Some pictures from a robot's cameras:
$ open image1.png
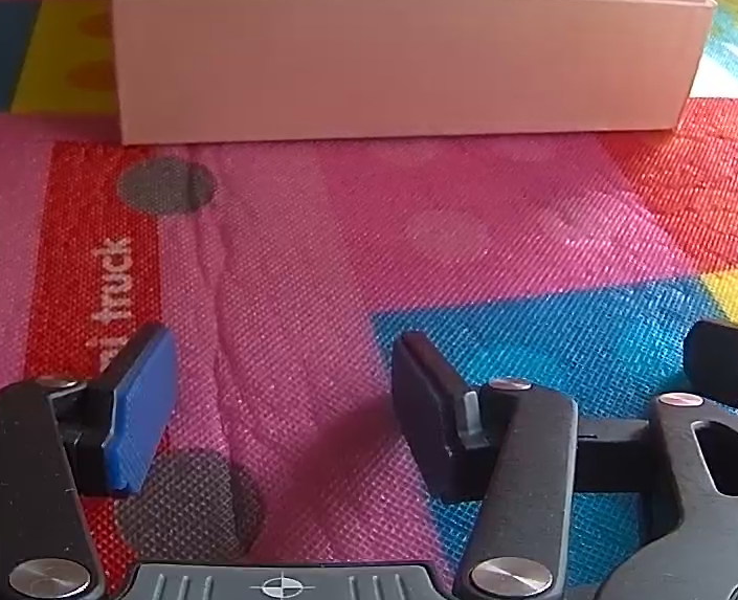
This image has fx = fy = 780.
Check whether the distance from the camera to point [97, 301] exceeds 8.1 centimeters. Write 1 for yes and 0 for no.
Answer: 1
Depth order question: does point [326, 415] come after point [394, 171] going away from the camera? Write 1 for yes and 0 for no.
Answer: 0
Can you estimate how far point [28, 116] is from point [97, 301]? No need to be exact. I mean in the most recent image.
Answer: Around 9 centimeters.
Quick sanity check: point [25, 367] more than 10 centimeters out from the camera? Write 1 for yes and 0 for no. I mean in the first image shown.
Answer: 1
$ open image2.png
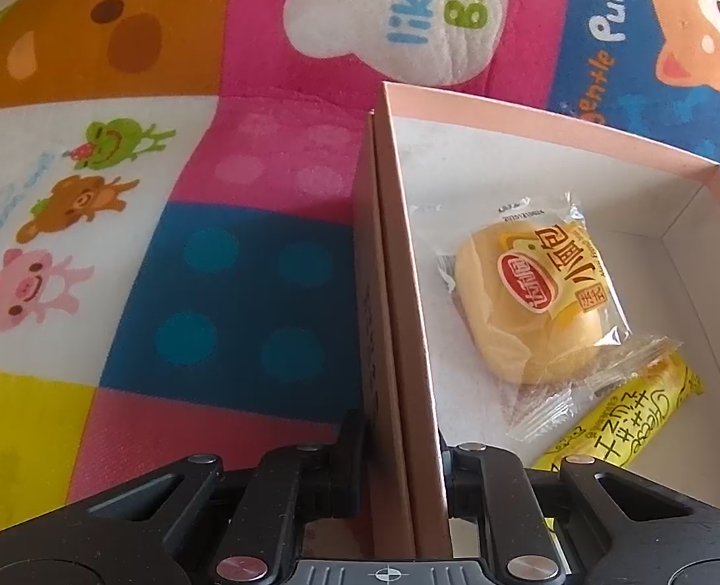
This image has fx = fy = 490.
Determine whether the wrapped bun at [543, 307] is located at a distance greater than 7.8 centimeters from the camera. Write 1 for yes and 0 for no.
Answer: 1
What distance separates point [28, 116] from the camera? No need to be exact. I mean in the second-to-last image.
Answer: Around 23 centimeters.
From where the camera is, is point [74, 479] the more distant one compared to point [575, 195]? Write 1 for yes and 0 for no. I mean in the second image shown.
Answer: 0
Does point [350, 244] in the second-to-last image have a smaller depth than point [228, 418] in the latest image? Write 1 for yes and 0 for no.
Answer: 0
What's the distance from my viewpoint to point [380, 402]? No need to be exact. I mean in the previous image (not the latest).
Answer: Around 17 centimeters.
